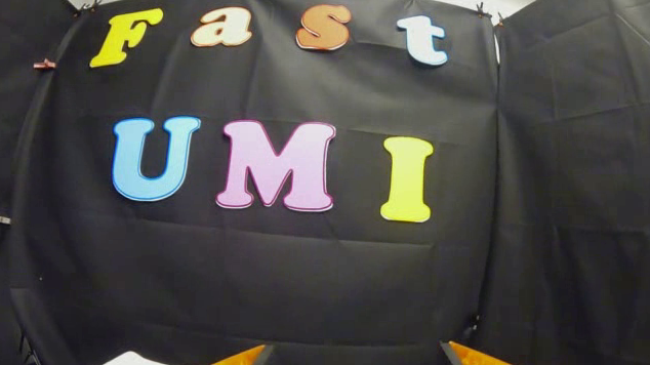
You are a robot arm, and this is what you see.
In this image, is the surface at (547,205) over 400 mm away from the camera? Return JSON.
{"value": true}
In this image, is the surface at (367,173) over 2000 mm away from the camera? Return JSON.
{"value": false}
In this image, is the surface at (169,237) over 800 mm away from the camera? Return JSON.
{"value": true}
In this image, is the surface at (246,165) over 600 mm away from the camera? Return JSON.
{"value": true}
